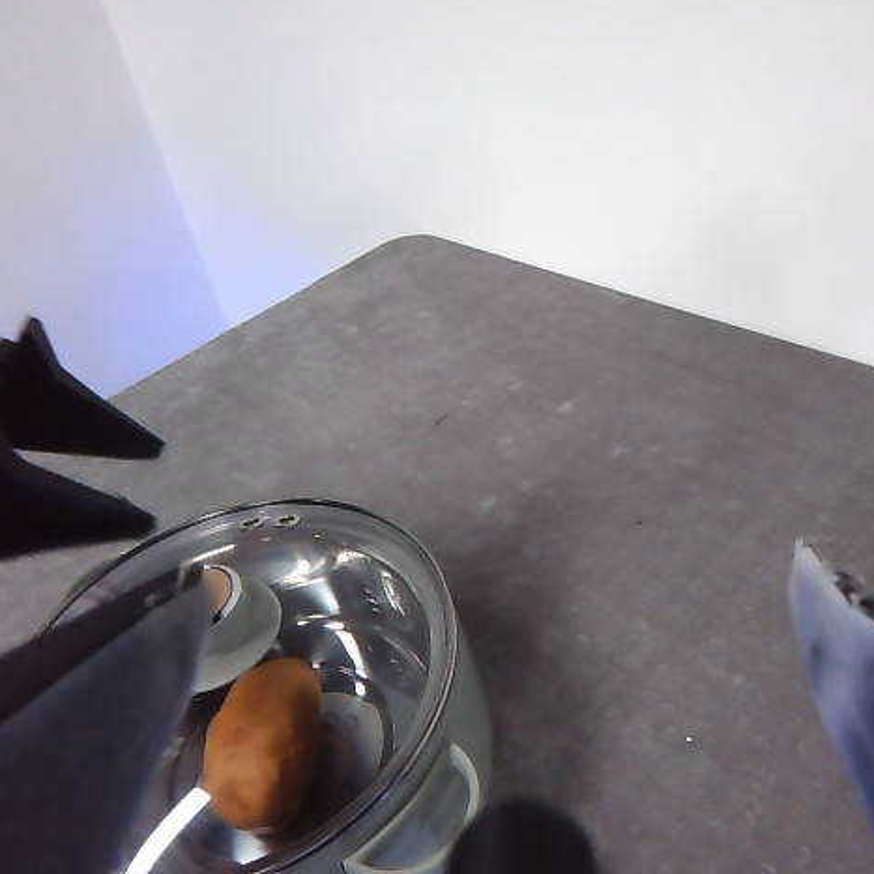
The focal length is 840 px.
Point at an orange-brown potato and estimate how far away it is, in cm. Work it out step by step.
Location: (261, 742)
Opposite edges: (206, 743), (317, 743)
Size in pixels = 317 - 206 = 111 px
True size ~ 5.7 cm
Distance from the camera = focal length * true size / size in pixels = 840 * 5.7 / 111 = 43.1 cm
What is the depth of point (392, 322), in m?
0.955
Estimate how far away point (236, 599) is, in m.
0.414
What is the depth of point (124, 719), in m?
0.102
